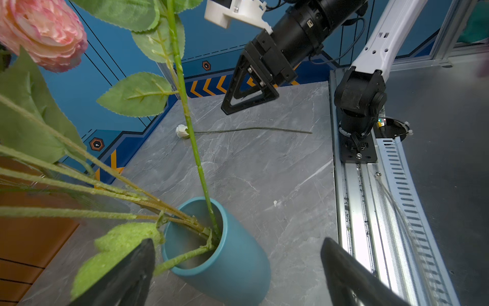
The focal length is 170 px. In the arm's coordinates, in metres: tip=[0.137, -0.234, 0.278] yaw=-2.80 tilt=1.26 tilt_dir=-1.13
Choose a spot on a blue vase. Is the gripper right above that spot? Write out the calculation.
Blue vase: pixel (230, 274)
Where the gripper would land: (285, 303)
Error right in the picture ≈ -0.037 m
Error up in the picture ≈ 0.009 m
Picture right, in the arm's axes = (cos(yaw), sin(yaw)) = (cos(-2.80), sin(-2.80)) = (-0.942, -0.335)
Picture up, in the arm's axes = (-sin(yaw), cos(yaw)) = (0.335, -0.942)
Move = error right × picture right + error up × picture up = -0.037 × (-0.942, -0.335) + 0.009 × (0.335, -0.942) = (0.038, 0.004) m
New position = tip + move = (0.137, -0.234) + (0.038, 0.004) = (0.175, -0.230) m
Length of the move = √(0.038² + 0.004²) = 0.038 m
Lined up (within 0.02 m)? 0.038 ≥ 0.02, so no
